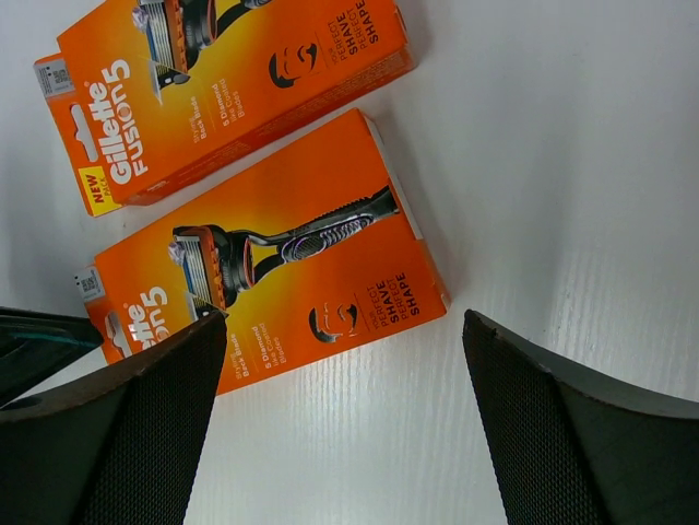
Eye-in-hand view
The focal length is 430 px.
The z-distance from the camera to the point at 125,62 is 226 mm.
The straight-line distance between the point at 115,401 and the point at 20,326 is 191 mm.
Taking the point at 377,170 as the reference, the point at 20,326 is farther away by 35 mm.
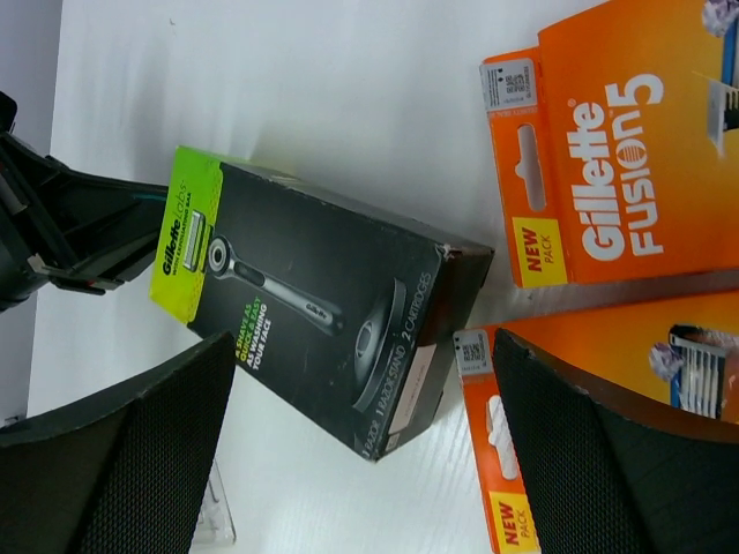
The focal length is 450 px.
The z-distance from the camera to the point at 300,215 is 205 mm.
The straight-line distance between the point at 300,215 and the point at 654,106 is 142 mm.
Taking the point at 654,106 as the reference, the point at 151,39 is farther away by 206 mm.
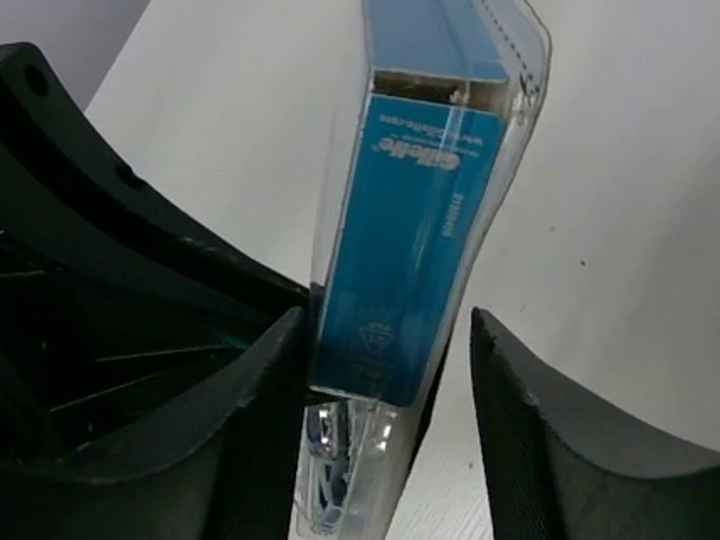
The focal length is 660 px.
The z-distance from the camera to the point at 581,145 is 404 mm.
The straight-line distance between the point at 241,120 and the point at 147,169 is 112 mm.
Taking the point at 665,337 as the reference, the point at 350,0 is farther away by 184 mm.
